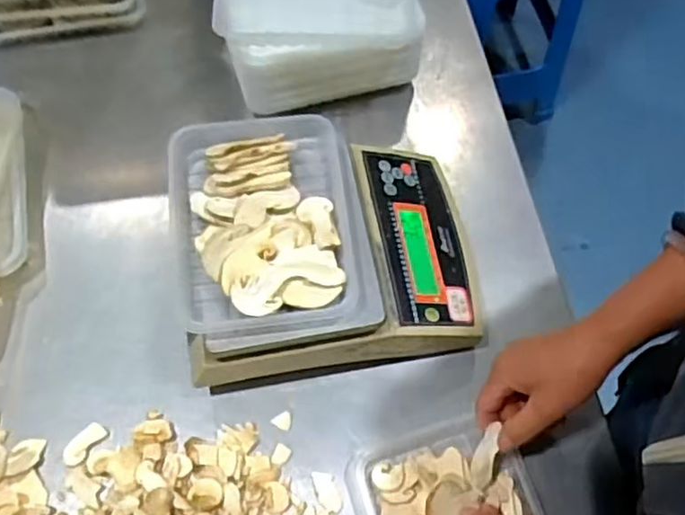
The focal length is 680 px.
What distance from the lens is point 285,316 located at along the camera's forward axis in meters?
0.504

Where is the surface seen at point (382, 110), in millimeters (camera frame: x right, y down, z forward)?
(45, -152, 730)

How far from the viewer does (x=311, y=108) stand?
2.379 feet

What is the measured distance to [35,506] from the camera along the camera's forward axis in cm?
54.1

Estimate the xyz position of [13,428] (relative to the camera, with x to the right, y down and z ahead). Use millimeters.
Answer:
(-276, 146, 583)

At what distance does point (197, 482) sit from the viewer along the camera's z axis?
546 mm

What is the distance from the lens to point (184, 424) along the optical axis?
22.76 inches

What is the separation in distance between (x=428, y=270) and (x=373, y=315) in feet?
0.293

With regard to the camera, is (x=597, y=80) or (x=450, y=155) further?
(x=597, y=80)

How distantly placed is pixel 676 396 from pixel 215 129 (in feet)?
1.351

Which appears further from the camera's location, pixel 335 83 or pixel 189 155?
pixel 335 83

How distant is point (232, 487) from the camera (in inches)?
21.39

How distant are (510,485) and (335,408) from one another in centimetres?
16.3

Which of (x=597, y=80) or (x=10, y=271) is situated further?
(x=597, y=80)

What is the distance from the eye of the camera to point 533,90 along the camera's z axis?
1.583 meters

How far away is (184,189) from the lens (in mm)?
560

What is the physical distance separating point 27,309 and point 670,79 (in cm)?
171.9

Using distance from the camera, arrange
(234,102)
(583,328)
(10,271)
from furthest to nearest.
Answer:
1. (234,102)
2. (10,271)
3. (583,328)

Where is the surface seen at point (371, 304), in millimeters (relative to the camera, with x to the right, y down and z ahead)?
(24, 38, 525)

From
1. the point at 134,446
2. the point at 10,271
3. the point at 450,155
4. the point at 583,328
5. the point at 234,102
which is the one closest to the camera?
the point at 583,328

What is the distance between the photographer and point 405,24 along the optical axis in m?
0.653

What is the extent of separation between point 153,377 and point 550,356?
339 millimetres

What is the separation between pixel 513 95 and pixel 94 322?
1202 millimetres
